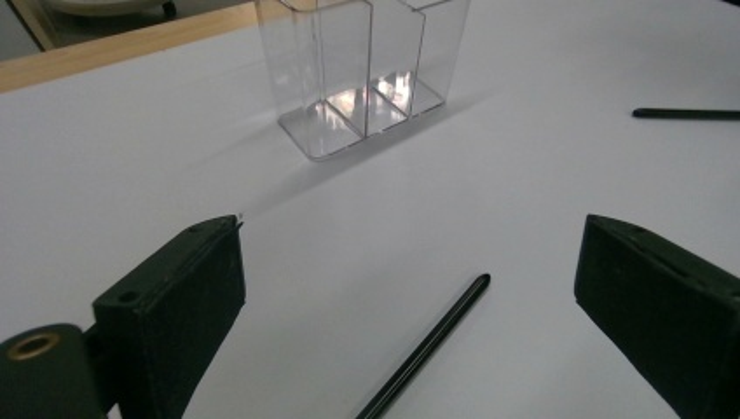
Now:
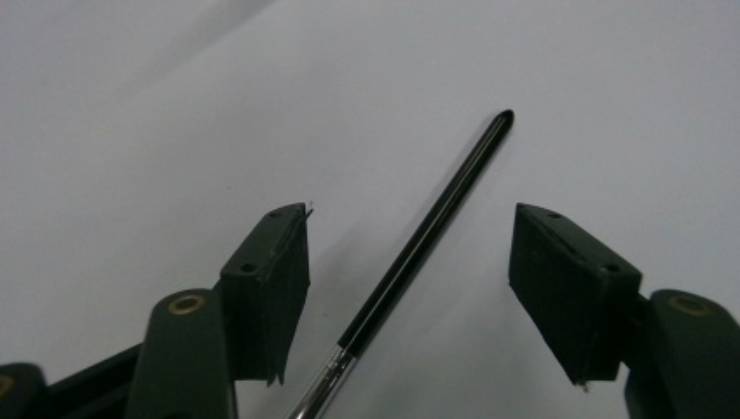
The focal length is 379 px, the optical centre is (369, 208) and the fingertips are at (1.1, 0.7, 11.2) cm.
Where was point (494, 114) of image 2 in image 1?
[476, 275]
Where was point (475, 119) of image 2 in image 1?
[464, 276]
